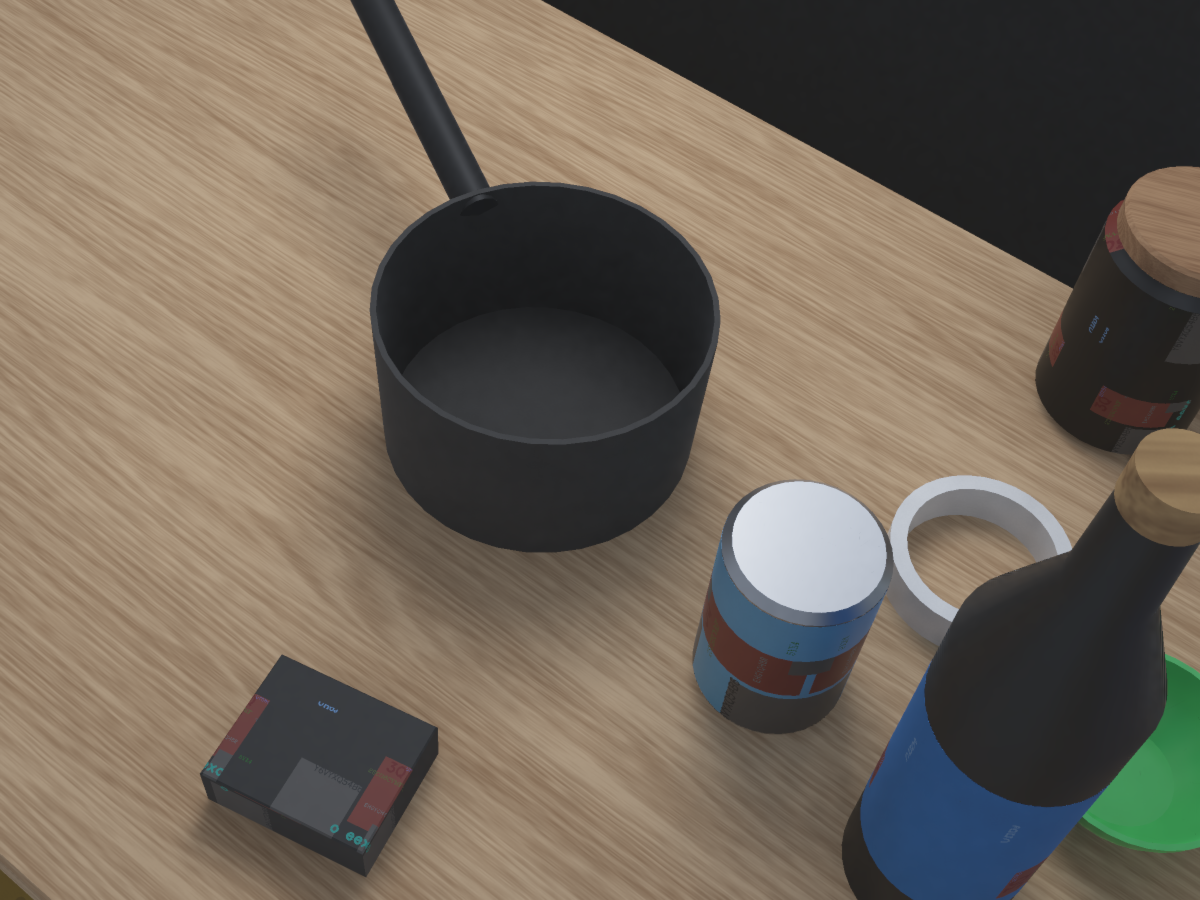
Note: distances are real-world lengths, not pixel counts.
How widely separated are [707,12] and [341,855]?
32.61 inches

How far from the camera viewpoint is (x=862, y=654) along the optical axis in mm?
725

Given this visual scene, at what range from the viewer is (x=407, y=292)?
768 millimetres

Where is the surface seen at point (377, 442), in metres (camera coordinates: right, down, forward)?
(-0.117, -0.004, 0.780)

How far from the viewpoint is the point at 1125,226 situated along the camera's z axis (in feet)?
2.373

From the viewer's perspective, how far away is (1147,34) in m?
1.001

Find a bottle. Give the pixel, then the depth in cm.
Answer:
(1032, 699), 48.6 cm

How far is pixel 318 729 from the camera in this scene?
65.1 centimetres

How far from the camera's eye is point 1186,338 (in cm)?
72.7

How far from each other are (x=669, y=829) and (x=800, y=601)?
0.131 meters

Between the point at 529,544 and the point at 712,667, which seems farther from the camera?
the point at 529,544

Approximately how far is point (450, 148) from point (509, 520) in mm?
200

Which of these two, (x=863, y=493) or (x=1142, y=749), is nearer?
(x=1142, y=749)

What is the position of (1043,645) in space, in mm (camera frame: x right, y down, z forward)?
(143, 63, 479)

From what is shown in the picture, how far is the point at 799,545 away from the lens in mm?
628

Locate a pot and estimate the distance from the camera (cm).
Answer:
(532,342), 82.3 cm

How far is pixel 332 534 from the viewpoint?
0.744m

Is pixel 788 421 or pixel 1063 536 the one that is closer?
pixel 1063 536

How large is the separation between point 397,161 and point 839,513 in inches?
15.97
